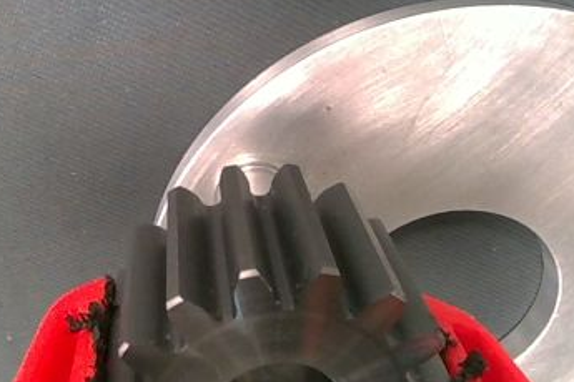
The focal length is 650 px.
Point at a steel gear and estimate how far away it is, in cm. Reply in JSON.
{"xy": [280, 341], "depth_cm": 7.2}
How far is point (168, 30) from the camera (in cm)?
12.3
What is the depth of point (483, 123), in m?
0.122
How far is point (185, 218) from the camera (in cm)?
8.3
